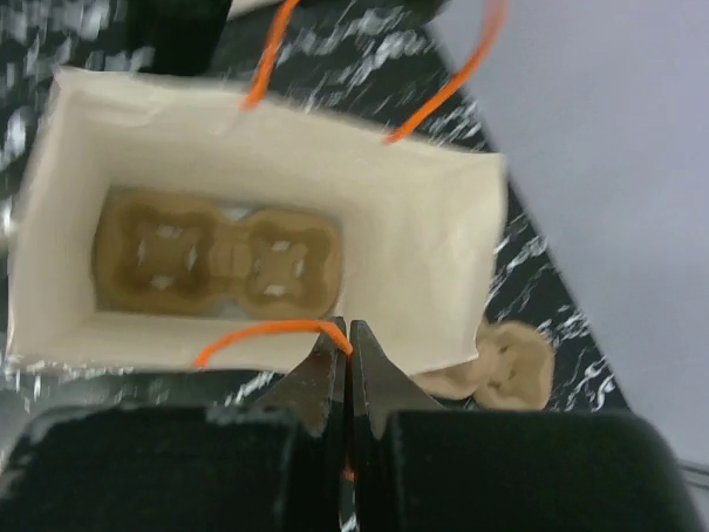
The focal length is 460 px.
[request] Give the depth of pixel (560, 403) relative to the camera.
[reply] About 67cm
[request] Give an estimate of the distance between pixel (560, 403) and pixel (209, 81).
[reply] About 64cm
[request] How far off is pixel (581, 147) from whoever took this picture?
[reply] About 58cm
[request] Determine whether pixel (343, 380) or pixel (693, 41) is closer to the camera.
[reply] Pixel (343, 380)
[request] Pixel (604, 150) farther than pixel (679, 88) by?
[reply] About 9cm
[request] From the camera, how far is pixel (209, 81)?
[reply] About 49cm
